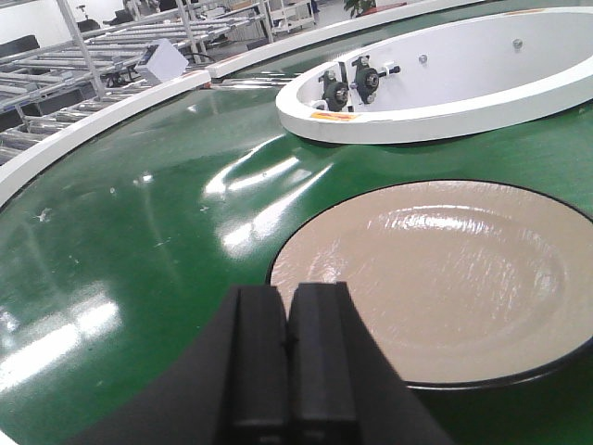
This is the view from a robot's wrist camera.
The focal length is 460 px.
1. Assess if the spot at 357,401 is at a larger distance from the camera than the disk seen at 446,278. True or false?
false
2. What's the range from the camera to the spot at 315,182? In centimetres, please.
Depth: 55.8 cm.
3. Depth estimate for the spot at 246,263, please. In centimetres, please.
43.4 cm.
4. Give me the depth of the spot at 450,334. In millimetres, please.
Its depth is about 275 mm.
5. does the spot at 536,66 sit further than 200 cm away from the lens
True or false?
false
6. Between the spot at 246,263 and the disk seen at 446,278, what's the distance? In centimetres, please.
Estimated: 19.1 cm.
